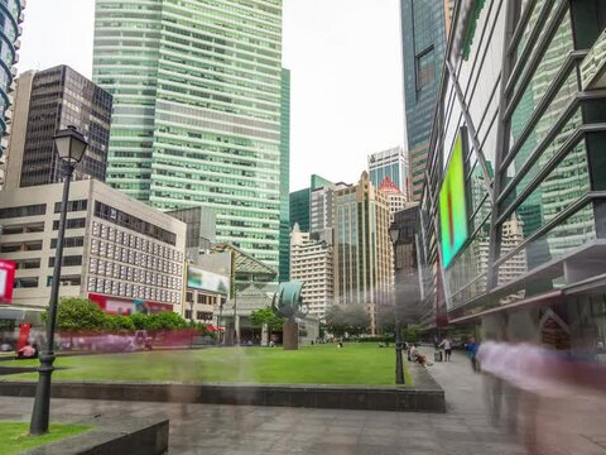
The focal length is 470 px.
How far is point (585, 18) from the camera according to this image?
21.8m

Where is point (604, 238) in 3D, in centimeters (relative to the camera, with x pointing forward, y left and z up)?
(1944, -1273, -46)

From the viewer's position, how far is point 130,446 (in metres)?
6.68

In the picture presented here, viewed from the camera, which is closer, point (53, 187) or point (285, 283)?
point (285, 283)

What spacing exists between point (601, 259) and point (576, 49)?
9.87 metres

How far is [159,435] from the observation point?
7531 millimetres

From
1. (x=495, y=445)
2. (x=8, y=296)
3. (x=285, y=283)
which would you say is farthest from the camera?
(x=8, y=296)

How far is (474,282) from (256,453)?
40.3 metres

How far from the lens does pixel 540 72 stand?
85.4 ft

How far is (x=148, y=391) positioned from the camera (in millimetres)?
13355

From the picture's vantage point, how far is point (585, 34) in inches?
851

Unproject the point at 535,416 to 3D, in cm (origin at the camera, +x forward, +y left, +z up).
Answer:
(1045, -528, -427)

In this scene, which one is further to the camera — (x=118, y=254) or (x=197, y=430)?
(x=118, y=254)

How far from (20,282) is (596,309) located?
7764 centimetres

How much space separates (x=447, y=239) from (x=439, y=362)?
24.9m

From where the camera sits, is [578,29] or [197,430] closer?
[197,430]

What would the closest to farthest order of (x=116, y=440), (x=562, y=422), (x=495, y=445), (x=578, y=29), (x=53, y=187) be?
1. (x=116, y=440)
2. (x=495, y=445)
3. (x=562, y=422)
4. (x=578, y=29)
5. (x=53, y=187)

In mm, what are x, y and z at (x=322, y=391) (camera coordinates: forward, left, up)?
(12412, -529, -4347)

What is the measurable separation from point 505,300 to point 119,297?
209 ft

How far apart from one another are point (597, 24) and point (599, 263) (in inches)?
439

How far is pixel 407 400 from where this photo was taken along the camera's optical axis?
1180 cm

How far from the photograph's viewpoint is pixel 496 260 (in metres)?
35.1

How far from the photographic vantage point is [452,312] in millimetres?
67039
